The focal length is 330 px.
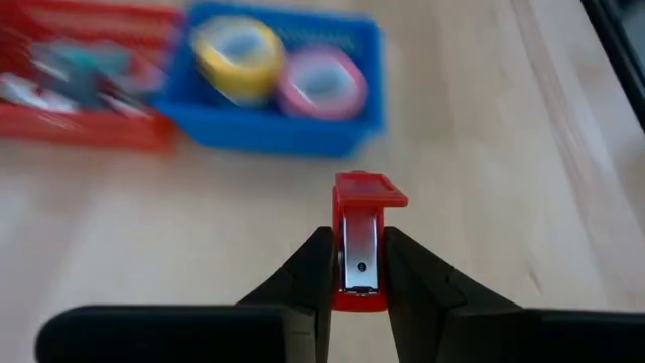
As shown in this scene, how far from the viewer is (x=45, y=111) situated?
0.21m

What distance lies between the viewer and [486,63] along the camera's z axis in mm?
336

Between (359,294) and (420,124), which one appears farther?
(420,124)

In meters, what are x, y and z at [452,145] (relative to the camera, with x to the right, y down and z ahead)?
(0.110, -0.034, 0.284)

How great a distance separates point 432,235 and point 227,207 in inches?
6.10

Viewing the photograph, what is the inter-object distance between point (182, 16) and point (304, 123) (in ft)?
0.44

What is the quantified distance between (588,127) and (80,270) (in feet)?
1.43

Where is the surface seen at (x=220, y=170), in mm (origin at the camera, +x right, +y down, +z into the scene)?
(-83, -11, 256)

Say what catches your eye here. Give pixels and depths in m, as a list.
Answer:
- basket (283,121): 0.219 m
- pink tape roll (323,83): 0.241 m
- yellow tape roll (239,54): 0.245 m
- small red stapler (360,242): 0.095 m

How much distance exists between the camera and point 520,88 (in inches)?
12.72

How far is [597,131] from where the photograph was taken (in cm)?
30.5

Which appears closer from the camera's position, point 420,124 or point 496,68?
point 420,124

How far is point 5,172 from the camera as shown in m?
0.24

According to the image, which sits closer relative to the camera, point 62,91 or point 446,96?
point 62,91

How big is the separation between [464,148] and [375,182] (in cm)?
20.6

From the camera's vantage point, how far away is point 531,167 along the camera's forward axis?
28.0cm

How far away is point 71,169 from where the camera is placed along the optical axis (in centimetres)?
24.7

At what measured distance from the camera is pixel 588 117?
1.024 ft
